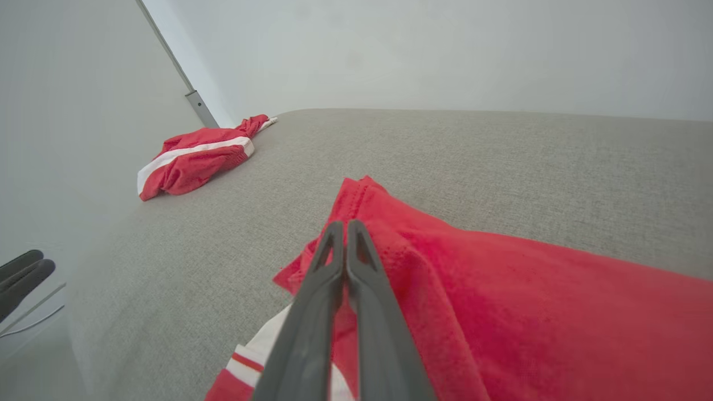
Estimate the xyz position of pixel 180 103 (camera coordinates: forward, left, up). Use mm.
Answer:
(983, 612, 339)

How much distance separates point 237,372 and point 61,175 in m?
1.008

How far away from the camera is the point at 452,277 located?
0.151 meters

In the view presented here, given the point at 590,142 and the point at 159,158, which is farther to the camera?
the point at 159,158

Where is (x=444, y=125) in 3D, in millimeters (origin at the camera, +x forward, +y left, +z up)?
(337, -105, 89)

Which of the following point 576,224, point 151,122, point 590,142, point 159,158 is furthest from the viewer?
point 151,122

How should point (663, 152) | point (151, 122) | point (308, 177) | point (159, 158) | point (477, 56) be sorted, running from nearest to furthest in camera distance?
point (663, 152)
point (308, 177)
point (159, 158)
point (477, 56)
point (151, 122)

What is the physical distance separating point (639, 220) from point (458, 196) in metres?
0.111

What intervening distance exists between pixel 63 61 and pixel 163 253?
85.1cm

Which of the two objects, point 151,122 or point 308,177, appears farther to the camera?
point 151,122

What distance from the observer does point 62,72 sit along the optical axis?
2.437 feet

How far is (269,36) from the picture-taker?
0.738 m

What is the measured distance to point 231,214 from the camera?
312 mm

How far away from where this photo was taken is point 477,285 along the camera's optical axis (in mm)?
147

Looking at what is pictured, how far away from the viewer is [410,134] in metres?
0.335

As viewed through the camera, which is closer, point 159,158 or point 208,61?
point 159,158

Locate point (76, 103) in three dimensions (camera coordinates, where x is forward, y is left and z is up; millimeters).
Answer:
(775, 798, 277)

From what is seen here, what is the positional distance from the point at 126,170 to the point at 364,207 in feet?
3.404

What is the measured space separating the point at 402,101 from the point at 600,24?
0.332 metres

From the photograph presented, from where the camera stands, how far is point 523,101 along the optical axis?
0.467 metres

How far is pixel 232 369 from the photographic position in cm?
15.9

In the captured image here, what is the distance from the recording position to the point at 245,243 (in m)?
0.264

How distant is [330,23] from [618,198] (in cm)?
61.2
